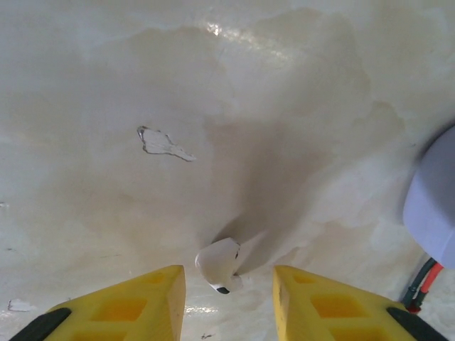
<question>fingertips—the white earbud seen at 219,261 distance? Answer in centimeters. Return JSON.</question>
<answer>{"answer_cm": 0.7}</answer>
